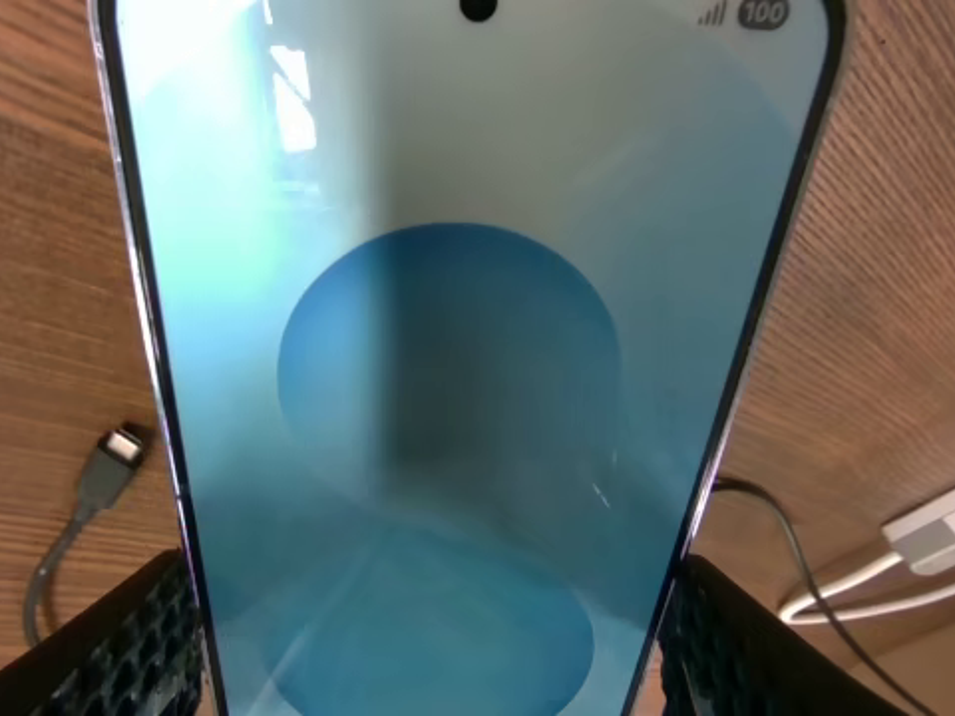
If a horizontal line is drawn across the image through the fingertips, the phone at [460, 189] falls above it.
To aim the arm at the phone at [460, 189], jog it 0 centimetres right and 6 centimetres up.
